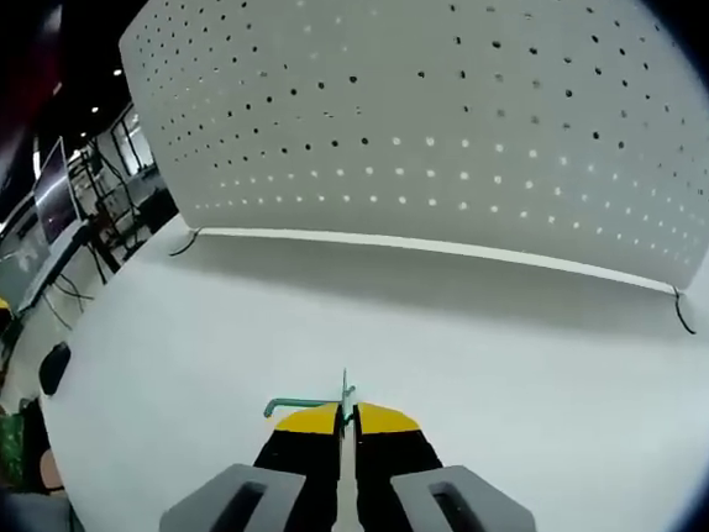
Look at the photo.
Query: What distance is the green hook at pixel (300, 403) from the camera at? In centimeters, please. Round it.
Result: Roughly 14 centimeters.
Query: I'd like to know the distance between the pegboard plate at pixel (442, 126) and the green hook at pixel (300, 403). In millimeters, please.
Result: About 207 millimeters, straight-line.
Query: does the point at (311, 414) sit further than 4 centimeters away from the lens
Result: yes
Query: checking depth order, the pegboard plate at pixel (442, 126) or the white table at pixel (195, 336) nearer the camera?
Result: That's the pegboard plate.
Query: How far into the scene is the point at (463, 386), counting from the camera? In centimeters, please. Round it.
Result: Estimated at 13 centimeters.
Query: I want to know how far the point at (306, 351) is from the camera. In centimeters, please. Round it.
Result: The depth is 17 centimeters.
